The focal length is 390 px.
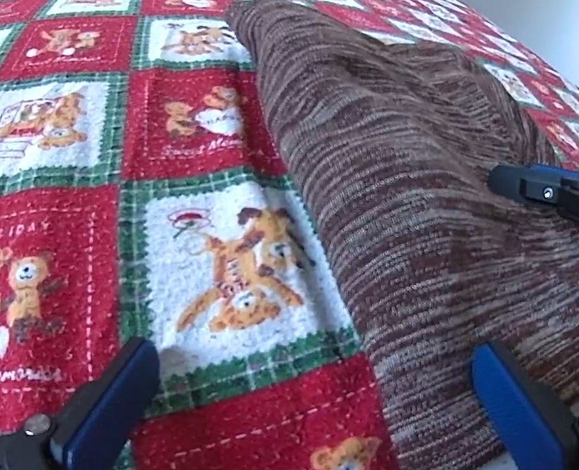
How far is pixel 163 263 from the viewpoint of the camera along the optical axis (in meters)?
0.13

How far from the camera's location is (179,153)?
170mm

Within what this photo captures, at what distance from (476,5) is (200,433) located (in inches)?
88.84

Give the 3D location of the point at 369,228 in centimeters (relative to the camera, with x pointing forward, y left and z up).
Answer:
(12.7, -2.7, 0.2)

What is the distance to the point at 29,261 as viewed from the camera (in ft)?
0.38

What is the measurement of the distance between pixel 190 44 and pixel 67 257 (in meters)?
0.19

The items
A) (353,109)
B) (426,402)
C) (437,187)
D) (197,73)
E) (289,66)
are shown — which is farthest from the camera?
(197,73)

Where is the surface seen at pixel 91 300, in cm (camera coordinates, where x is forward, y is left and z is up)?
(11.4, 6.5, -2.1)

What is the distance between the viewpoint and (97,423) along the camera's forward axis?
0.232 ft

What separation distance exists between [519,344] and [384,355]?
0.157 ft

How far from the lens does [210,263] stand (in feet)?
0.44

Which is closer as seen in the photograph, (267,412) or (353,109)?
(267,412)

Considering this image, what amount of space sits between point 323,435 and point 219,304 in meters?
0.05

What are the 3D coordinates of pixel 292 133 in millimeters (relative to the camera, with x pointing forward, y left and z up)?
(162, -1, 44)

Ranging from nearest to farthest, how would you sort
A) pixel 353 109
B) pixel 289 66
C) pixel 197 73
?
pixel 353 109 → pixel 289 66 → pixel 197 73

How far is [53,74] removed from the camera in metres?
0.19

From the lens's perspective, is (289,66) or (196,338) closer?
(196,338)

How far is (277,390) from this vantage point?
0.11 metres

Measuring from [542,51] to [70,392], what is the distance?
195.6 cm

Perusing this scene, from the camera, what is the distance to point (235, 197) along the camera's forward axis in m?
0.16

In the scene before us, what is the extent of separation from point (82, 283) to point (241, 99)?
0.14 m

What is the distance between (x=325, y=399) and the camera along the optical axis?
0.364 feet

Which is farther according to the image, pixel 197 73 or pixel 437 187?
pixel 197 73
